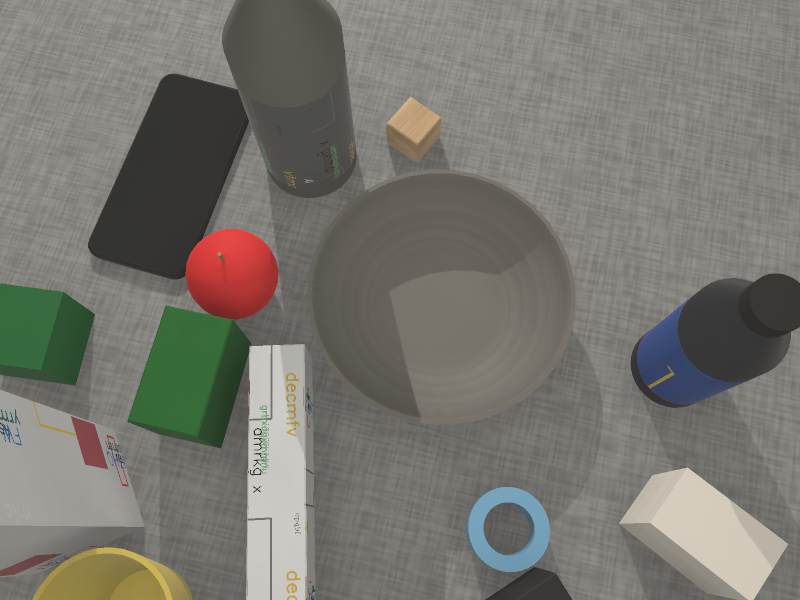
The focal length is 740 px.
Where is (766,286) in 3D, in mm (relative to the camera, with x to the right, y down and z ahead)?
(183, -7, 367)

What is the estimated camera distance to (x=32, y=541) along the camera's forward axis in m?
0.365

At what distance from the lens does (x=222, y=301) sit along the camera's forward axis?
47.5 cm

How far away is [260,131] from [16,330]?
19.9cm

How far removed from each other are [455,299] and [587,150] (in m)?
0.158

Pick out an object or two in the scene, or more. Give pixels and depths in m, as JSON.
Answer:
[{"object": "phone", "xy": [171, 177], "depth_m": 0.544}, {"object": "bottle", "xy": [717, 339], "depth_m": 0.393}]

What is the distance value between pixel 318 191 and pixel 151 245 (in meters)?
0.126

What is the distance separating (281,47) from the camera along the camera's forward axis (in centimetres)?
39.4

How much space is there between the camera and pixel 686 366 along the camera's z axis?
1.396ft

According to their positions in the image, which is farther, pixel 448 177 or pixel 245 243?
pixel 448 177

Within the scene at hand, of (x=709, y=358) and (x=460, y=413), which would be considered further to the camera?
(x=460, y=413)

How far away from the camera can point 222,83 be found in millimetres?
577

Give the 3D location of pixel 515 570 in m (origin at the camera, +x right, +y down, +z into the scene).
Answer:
(0.071, 0.166, 0.452)

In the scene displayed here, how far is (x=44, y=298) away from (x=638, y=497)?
404 millimetres

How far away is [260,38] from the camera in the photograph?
0.392 meters

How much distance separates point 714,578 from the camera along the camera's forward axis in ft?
1.378

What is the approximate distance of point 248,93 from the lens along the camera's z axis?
1.408 feet

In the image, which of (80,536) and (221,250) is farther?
(221,250)
